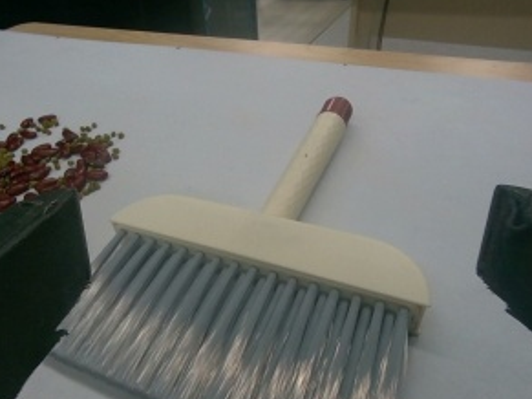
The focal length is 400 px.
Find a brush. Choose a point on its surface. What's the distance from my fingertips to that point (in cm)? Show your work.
Where the fingertips would meet: at (284, 226), depth ≈ 11.2 cm
Brush: at (247, 312), depth ≈ 17.6 cm
Forward = object depth - fingertip depth = 17.6 - 11.2 = 6.4 cm
Right of the fingertips ≈ -1.1 cm
Down from the fingertips ≈ 4.2 cm
Straight-line distance = √(forward² + right² + down²) = √(6.4² + (-1.1)² + 4.2²) = 7.7 cm
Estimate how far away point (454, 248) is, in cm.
20.7
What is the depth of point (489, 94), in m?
0.337
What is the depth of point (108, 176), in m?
0.279
